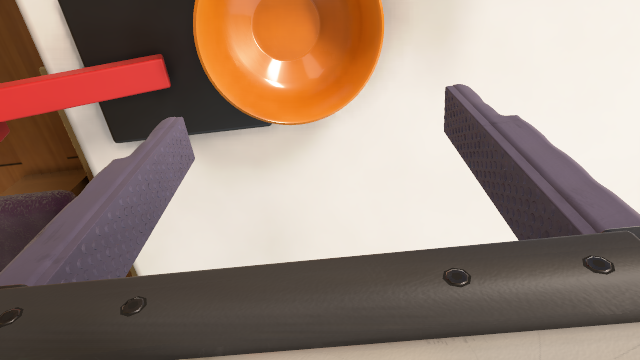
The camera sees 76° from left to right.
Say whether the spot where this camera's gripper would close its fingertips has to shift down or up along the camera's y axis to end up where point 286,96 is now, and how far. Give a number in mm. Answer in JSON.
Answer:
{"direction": "up", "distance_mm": 36}

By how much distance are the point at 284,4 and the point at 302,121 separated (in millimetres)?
86

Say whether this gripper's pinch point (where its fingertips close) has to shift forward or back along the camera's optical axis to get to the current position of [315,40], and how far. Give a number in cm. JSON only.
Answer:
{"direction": "forward", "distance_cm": 10.6}

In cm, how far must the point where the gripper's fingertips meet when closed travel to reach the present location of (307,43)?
13.1

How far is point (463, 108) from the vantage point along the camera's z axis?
0.563 feet

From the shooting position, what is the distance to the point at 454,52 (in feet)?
1.067

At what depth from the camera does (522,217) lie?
0.124 meters

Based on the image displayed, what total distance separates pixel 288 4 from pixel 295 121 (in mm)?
86

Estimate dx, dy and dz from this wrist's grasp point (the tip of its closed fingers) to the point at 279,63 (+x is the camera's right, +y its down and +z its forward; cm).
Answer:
(-2.8, -6.1, 10.9)

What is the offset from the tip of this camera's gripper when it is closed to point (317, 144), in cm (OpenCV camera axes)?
(0.0, -0.3, 15.8)

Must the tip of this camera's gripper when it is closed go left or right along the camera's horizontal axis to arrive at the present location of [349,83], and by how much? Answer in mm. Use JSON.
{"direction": "right", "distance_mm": 24}

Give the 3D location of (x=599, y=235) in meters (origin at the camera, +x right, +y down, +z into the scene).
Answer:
(0.052, 0.010, 0.077)

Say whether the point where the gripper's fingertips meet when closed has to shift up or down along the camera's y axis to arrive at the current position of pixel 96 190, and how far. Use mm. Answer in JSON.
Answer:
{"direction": "down", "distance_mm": 32}

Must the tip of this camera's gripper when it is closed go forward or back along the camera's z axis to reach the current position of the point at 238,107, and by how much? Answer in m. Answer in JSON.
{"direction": "forward", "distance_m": 0.076}

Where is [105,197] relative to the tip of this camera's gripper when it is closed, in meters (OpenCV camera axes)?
(-0.069, 0.034, -0.070)

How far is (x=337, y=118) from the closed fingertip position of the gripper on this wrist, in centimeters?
14.9

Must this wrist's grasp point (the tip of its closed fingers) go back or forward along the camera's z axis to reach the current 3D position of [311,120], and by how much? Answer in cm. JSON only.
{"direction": "forward", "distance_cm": 8.9}

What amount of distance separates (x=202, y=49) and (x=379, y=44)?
117 mm

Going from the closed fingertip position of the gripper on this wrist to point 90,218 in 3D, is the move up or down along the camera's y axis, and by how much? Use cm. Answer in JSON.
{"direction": "down", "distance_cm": 4.0}

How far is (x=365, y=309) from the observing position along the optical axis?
0.223ft
